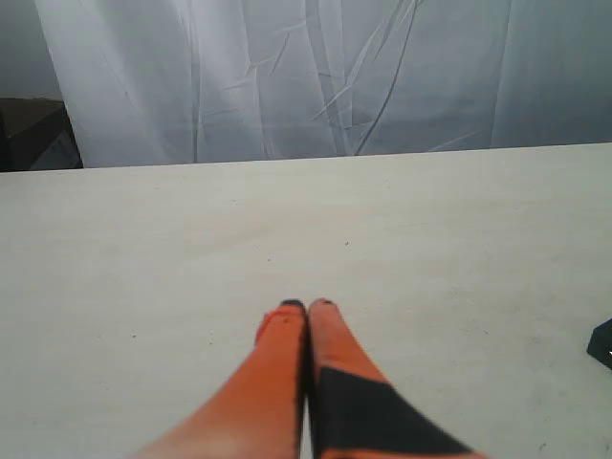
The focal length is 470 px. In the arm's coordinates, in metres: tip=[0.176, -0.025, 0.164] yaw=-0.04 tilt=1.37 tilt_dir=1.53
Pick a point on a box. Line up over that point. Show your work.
Box: at (602, 340)
Going straight down, the gripper lands: below the picture
Error right in the picture ≈ 0.215 m
Error up in the picture ≈ 0.161 m
Picture right, in the arm's axes = (cos(yaw), sin(yaw)) = (cos(-0.04), sin(-0.04)) = (0.999, -0.040)
Picture up, in the arm's axes = (-sin(yaw), cos(yaw)) = (0.040, 0.999)
Move = error right × picture right + error up × picture up = 0.215 × (0.999, -0.040) + 0.161 × (0.040, 0.999) = (0.221, 0.152) m
New position = tip + move = (0.176, -0.025) + (0.221, 0.152) = (0.397, 0.127) m
Length of the move = √(0.221² + 0.152²) = 0.268 m
Lined up before moving (within 0.02 m)? 0.268 ≥ 0.02, so no
